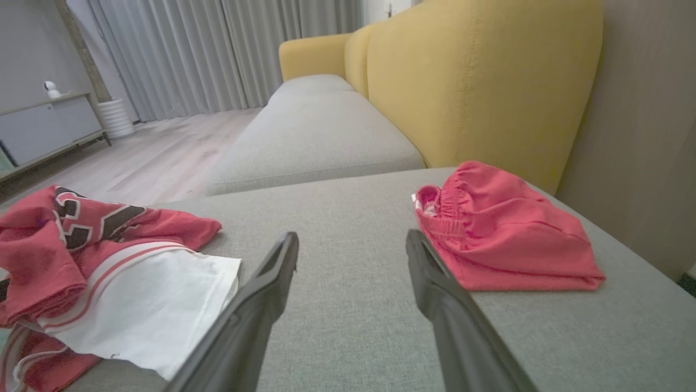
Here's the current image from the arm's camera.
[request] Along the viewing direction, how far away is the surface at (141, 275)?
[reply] It's roughly 22.6cm from the lens.
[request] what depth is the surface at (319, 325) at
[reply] Roughly 22.0cm from the viewpoint.
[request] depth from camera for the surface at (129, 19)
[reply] It's about 281.0cm away.
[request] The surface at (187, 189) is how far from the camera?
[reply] The camera is 141.9cm from the surface at (187, 189).
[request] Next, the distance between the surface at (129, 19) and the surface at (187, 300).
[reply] Close to 414.0cm.
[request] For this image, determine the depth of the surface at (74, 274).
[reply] Approximately 19.5cm.
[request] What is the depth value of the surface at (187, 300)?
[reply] About 22.7cm from the camera.
